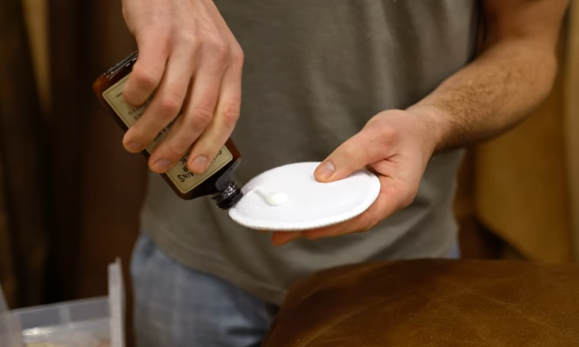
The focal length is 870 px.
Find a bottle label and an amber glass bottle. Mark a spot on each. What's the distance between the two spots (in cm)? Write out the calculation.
Bottle label: pixel (181, 167), depth ≈ 63.5 cm
Amber glass bottle: pixel (179, 172), depth ≈ 63.7 cm
Difference in the image plane ≈ 0.4 cm
Depth difference = 63.7 - 63.5 = 0.2 cm
Distance = sqrt(difference in the image plane^2 + depth difference^2) = sqrt(0.4^2 + 0.2^2) = 0.4 cm
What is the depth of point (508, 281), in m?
0.653
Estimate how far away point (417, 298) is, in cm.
64.3
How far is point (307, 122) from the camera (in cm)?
78.2
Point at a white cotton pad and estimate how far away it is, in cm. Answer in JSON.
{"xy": [302, 198], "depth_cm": 63.9}
